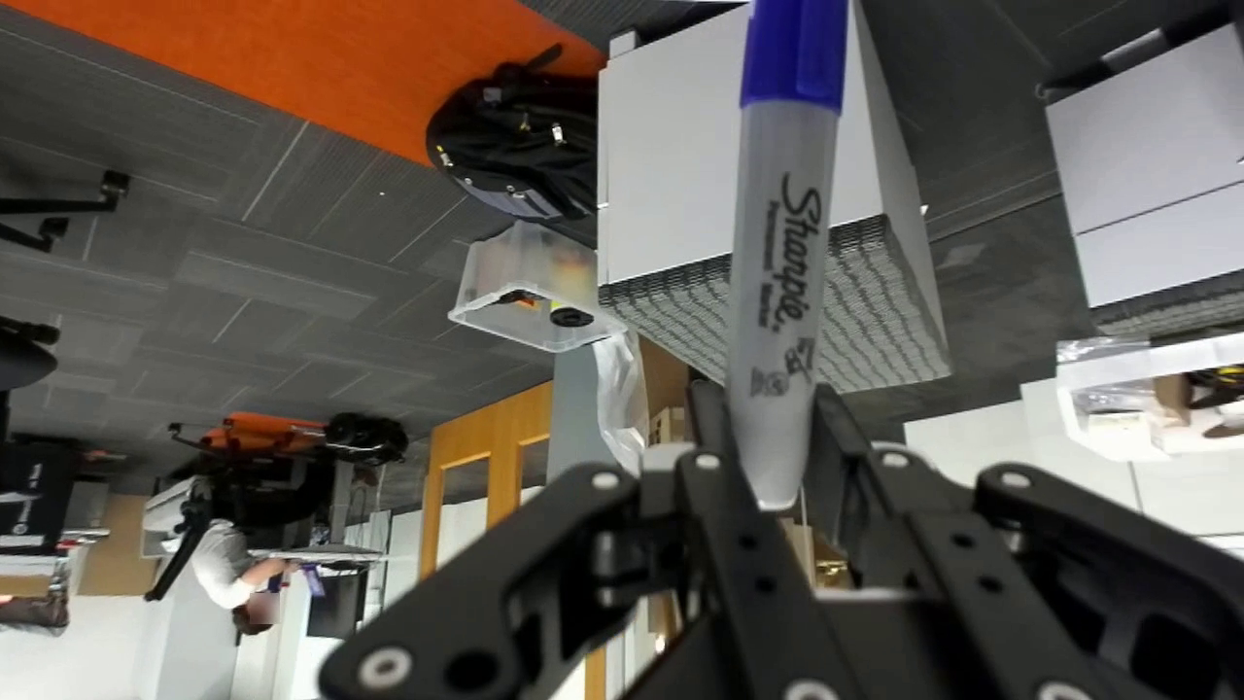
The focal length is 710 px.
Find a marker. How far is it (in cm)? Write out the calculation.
Position in the image: (797, 30)
Endpoints: (734, 247), (825, 256)
Size in the image = sqrt((825 - 734)^2 + (256 - 247)^2) = 91 px
Actual size ≈ 1.8 cm
Depth = focal length * actual size / size in the image = 710 * 1.8 / 91 = 14.0 cm
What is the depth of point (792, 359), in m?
0.14
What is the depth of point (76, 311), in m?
2.81
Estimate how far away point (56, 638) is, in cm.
560.2
